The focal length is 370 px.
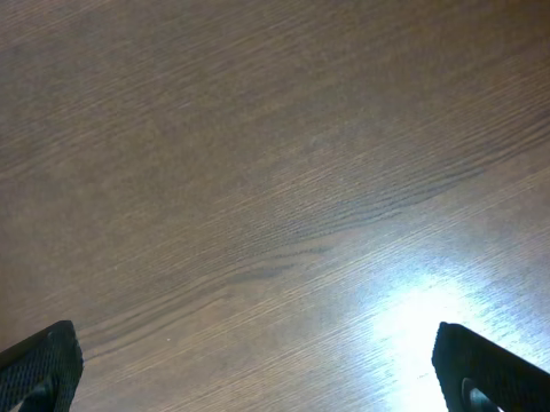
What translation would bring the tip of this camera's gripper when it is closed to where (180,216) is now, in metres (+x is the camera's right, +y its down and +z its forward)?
(-0.080, -0.025, 0.232)

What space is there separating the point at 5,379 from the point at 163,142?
276mm

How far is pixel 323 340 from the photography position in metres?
0.346

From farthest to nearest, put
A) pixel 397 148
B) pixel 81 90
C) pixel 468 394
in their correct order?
pixel 397 148, pixel 81 90, pixel 468 394

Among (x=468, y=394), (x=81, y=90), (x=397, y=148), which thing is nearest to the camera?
(x=468, y=394)

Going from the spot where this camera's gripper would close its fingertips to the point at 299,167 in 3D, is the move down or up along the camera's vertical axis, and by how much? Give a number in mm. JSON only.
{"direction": "up", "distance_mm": 69}

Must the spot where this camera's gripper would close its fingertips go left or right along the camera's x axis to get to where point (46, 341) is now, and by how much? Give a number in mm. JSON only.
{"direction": "left", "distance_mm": 46}

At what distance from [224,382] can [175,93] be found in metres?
0.264

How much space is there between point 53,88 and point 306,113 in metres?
0.222

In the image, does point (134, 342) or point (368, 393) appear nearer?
point (134, 342)

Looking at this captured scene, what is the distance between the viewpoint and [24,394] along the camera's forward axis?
7.1 centimetres

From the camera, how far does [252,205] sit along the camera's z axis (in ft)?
1.097

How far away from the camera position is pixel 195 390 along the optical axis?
1.093 ft

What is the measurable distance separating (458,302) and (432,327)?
35 millimetres

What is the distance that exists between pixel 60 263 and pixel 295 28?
0.967 feet

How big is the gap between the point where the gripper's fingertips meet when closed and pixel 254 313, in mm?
251

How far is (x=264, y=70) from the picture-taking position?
0.332 metres

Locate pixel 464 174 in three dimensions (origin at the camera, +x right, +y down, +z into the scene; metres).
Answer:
(0.180, -0.030, 0.359)

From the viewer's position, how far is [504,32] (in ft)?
1.180

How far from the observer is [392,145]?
1.144ft

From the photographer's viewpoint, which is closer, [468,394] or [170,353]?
[468,394]

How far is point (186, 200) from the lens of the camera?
327 mm

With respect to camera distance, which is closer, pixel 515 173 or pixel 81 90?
pixel 81 90

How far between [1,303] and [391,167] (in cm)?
36.7

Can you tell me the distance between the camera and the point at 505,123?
1.189 ft

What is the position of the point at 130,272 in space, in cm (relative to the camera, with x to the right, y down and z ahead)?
(-12.8, 5.9, 32.3)

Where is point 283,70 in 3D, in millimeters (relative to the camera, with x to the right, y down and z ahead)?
(7, -122, 334)
